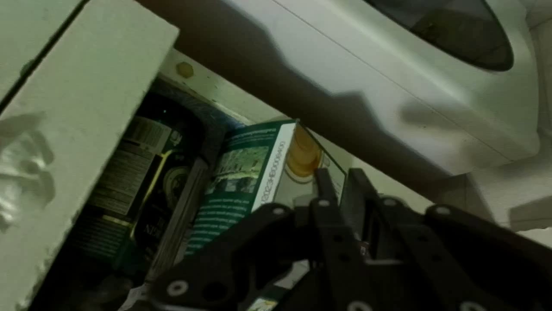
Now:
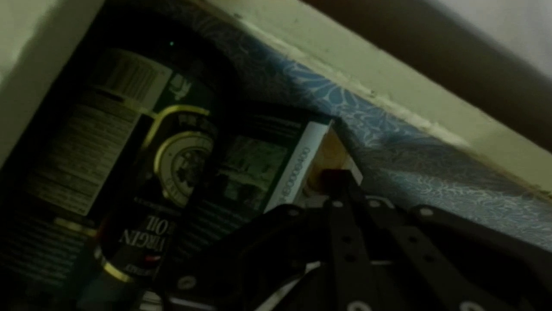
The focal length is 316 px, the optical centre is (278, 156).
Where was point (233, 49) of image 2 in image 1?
[206, 115]
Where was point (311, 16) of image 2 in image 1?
[251, 100]
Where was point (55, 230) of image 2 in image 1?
[108, 224]
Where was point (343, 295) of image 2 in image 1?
on the gripper
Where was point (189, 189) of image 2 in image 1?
[178, 201]
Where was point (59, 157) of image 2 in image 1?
[107, 181]
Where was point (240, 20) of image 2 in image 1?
[215, 102]
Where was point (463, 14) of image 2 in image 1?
[335, 93]
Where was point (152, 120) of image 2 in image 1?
[161, 158]
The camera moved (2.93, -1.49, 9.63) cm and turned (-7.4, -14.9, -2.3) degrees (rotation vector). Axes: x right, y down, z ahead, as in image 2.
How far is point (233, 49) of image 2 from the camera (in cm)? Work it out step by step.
Same point in image 1: (206, 115)
Lens distortion: small
With the camera's turn undone = (206, 115) rotated by (7.4, 14.9, 2.3) degrees = (291, 73)
Parallax in x = 291 − 233 = 58 px
Pixels from centre = 291 − 278 = 13 px
Depth = (focal length × move right − pixels from centre × move ahead) ÷ parallax = (316 × 2.93 − 13 × 9.63) ÷ 58 = (925.88 − 125.19) ÷ 58 = 800.69 ÷ 58 = 13.8 cm
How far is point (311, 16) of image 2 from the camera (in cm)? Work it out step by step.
Same point in image 1: (251, 100)
Lens distortion: small
With the camera's turn undone = (251, 100) rotated by (7.4, 14.9, 2.3) degrees = (338, 56)
Parallax in y = 56 − 16 = 40 px
Pixels from centre = 56 − 156 = -100 px
Depth = (focal length × move down − pixels from centre × move ahead) ÷ parallax = (316 × (-1.49) − (-100) × 9.63) ÷ 40 = (-470.84 − (-963)) ÷ 40 = 492.16 ÷ 40 = 12.3 cm
